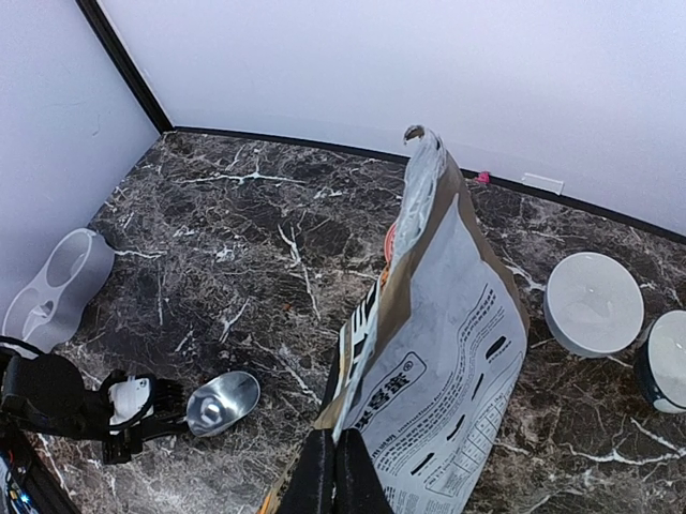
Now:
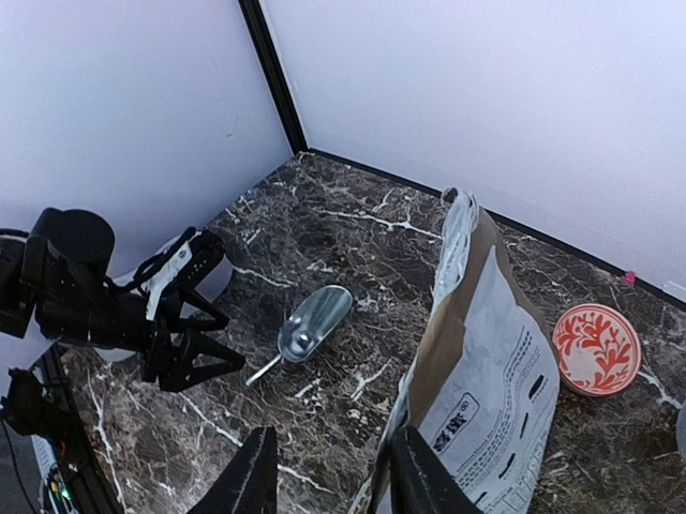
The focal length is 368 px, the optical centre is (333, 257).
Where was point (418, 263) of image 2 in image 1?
[266, 207]
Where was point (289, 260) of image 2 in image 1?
[159, 233]
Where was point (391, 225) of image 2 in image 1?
[242, 178]
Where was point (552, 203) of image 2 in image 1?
[387, 123]
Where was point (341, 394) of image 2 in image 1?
[211, 340]
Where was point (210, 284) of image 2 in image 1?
[97, 271]
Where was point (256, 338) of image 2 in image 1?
[139, 309]
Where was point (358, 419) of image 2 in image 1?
[228, 358]
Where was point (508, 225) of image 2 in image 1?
[350, 153]
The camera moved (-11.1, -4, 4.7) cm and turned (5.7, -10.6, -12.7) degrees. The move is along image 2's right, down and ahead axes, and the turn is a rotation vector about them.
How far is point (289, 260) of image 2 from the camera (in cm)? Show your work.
In image 1: (159, 233)
Lens distortion: too large to triangulate
Depth by eye: about 60.4 cm
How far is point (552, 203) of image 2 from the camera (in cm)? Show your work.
In image 1: (387, 123)
Lens distortion: too large to triangulate
Depth by eye: about 48.9 cm
